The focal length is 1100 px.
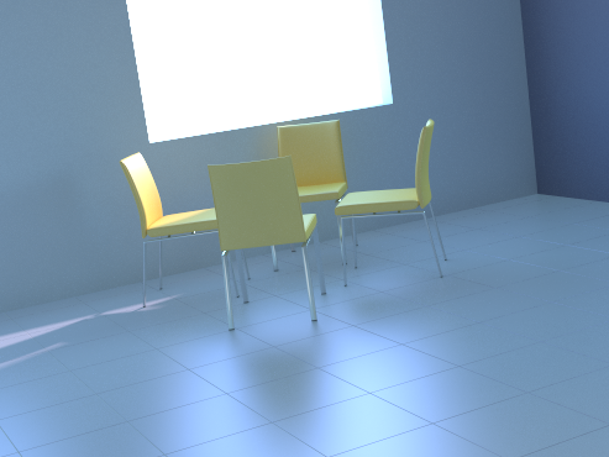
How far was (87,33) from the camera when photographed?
559 centimetres

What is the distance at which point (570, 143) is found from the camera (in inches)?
256

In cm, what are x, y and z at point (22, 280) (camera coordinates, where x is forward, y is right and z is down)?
(558, -140, 26)

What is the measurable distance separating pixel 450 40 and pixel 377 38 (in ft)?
1.49

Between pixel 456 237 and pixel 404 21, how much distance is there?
53.5 inches

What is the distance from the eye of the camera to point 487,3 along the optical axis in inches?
259

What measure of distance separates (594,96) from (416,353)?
289 centimetres

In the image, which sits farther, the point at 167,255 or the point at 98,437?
the point at 167,255

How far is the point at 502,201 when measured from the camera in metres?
6.78

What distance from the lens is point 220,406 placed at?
365 cm

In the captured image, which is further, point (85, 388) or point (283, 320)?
point (283, 320)

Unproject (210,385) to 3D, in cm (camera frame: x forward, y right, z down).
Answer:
(390, -33, 56)

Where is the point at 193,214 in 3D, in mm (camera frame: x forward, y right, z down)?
(5411, -541, -69)

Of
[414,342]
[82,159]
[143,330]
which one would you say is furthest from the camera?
[82,159]

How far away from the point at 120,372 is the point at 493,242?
7.34 feet

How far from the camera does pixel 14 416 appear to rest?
12.7ft

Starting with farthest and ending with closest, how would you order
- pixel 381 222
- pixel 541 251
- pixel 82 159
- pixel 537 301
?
pixel 381 222 > pixel 82 159 > pixel 541 251 > pixel 537 301

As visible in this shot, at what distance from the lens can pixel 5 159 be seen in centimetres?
549

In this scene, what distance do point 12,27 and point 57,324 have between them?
4.82 feet

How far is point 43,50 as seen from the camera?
5.51 meters

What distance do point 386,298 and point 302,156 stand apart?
1.39m

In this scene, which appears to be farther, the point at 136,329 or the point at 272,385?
the point at 136,329

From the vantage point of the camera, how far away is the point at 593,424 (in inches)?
120
